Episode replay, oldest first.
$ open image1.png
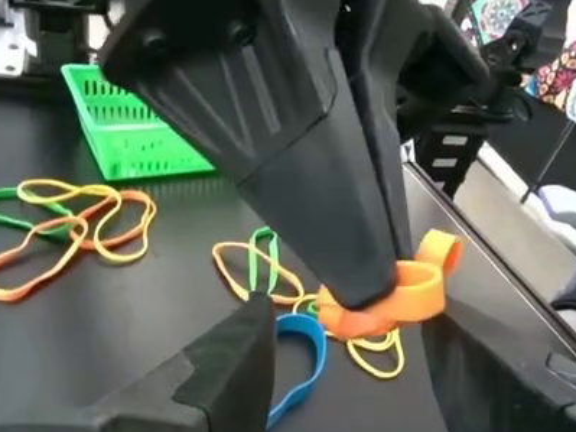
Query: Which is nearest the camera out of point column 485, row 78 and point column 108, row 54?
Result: Point column 108, row 54
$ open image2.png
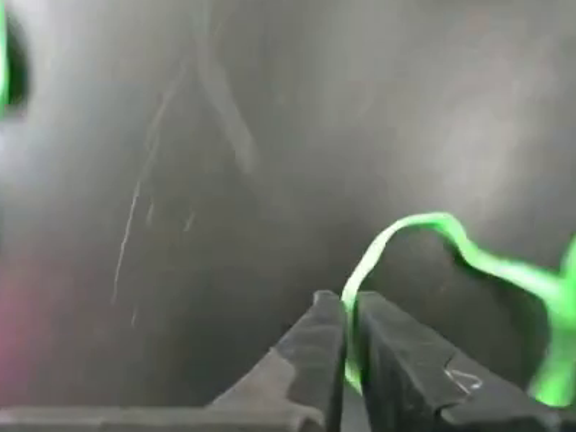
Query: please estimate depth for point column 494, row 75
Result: 12.2 centimetres
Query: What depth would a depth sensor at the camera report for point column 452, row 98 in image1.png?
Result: 17.7 centimetres
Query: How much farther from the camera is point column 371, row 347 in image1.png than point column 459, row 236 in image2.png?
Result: 19.1 centimetres
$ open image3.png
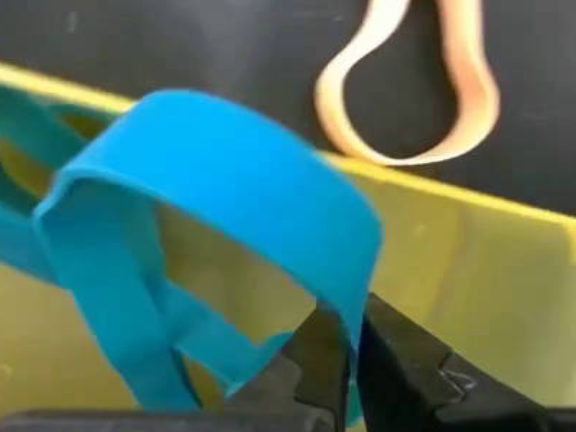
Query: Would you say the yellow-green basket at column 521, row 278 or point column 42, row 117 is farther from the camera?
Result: The yellow-green basket at column 521, row 278
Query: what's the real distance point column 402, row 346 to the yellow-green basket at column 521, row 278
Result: 9.1 centimetres
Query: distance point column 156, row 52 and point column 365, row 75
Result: 6.4 centimetres
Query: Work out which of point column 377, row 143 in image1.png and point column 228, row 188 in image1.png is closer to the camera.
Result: Point column 377, row 143 in image1.png
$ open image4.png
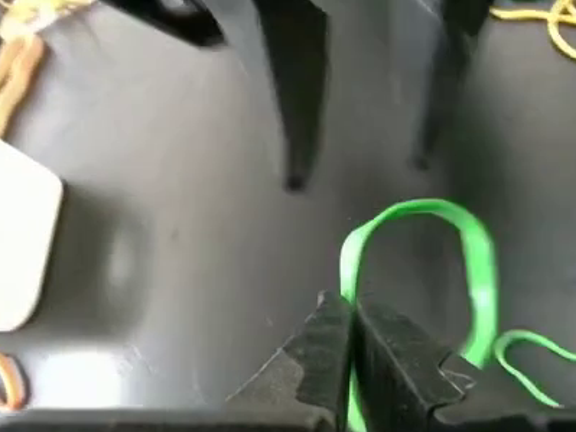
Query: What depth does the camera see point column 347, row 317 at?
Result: 8.8 centimetres
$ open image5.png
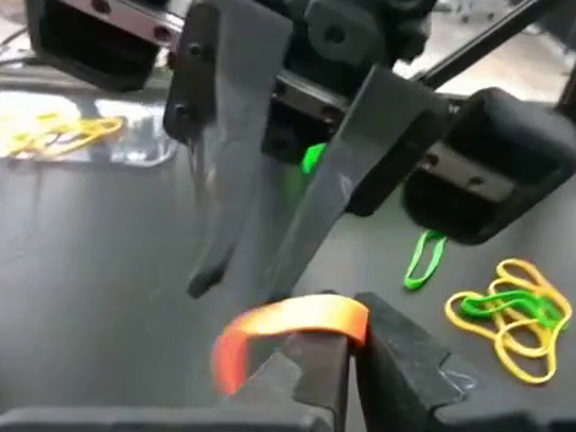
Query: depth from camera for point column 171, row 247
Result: 37.1 centimetres
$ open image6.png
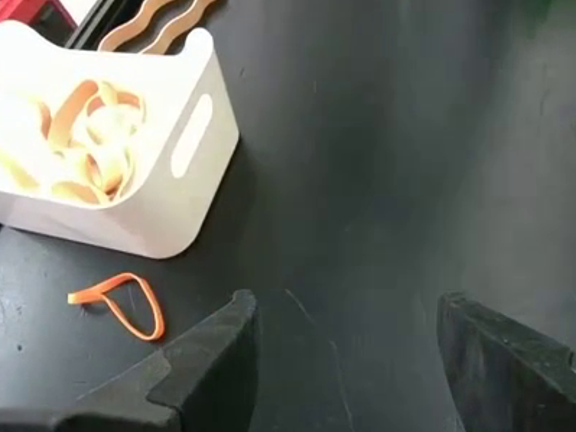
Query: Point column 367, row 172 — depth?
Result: 31.7 centimetres
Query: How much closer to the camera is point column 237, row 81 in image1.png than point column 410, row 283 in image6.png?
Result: 16.5 centimetres
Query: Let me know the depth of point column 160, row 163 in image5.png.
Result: 46.8 centimetres
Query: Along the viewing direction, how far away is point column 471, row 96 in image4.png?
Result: 23.5 centimetres
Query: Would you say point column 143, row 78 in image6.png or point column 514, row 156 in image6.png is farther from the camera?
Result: Point column 143, row 78 in image6.png
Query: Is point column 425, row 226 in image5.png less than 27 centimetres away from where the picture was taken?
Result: Yes
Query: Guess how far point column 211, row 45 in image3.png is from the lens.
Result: 13.6 centimetres
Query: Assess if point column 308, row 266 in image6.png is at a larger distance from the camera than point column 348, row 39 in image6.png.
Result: No
